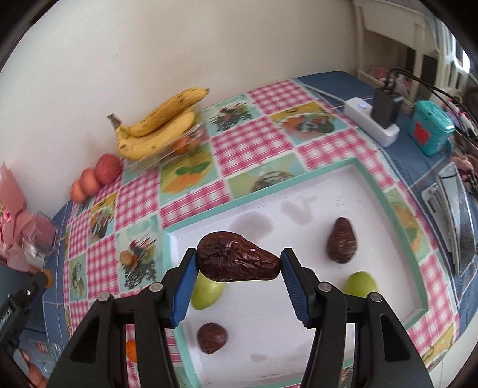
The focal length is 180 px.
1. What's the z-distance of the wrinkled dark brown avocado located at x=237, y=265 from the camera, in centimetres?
10.5 cm
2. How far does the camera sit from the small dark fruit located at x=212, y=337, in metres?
0.158 m
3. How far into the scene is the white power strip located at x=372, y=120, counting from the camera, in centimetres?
23.2 cm
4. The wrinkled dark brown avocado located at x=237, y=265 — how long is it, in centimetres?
5.1 cm
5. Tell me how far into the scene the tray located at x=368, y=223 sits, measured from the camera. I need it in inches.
7.5 in
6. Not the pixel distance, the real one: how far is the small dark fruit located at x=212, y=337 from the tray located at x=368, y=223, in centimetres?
23.1 cm
